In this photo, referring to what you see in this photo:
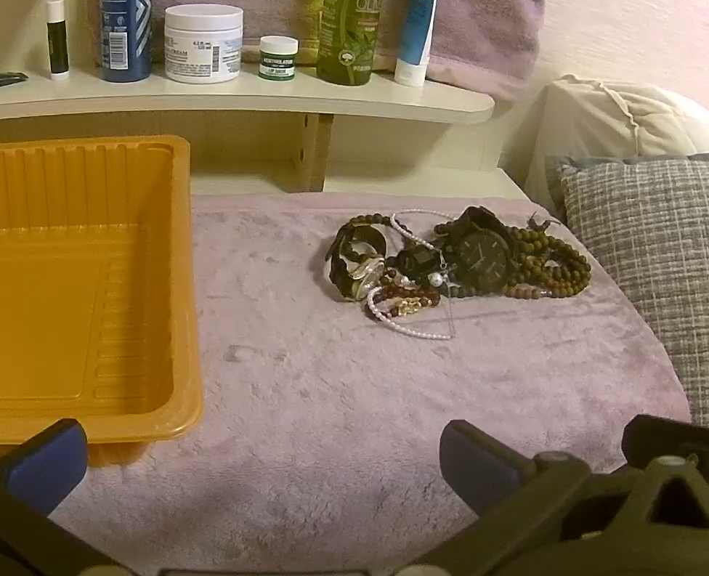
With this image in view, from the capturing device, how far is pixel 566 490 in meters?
0.081

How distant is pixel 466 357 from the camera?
1.105ft

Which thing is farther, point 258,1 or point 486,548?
point 258,1

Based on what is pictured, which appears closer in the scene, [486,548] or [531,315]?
[486,548]

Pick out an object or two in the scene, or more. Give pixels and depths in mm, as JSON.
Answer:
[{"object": "purple blanket", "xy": [338, 413], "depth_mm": 284}, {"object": "orange tray", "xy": [3, 297], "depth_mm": 299}, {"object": "large black watch", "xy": [479, 253], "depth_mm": 383}]

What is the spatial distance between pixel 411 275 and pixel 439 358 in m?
0.078

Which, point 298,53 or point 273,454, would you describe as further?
point 298,53

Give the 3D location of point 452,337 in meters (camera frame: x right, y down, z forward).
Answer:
(0.064, 0.032, 0.349)

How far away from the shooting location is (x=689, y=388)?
37.2 centimetres

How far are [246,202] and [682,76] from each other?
619 millimetres

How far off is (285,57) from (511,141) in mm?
312

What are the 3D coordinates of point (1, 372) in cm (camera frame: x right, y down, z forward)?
(-19.9, 4.9, 25.7)

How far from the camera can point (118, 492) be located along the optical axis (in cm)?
22.2

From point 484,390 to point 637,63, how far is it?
1.705ft

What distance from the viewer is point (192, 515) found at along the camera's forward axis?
0.222 metres

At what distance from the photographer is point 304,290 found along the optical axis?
0.360m

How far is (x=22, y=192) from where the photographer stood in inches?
13.50

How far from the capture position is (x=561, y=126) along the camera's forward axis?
21.96 inches
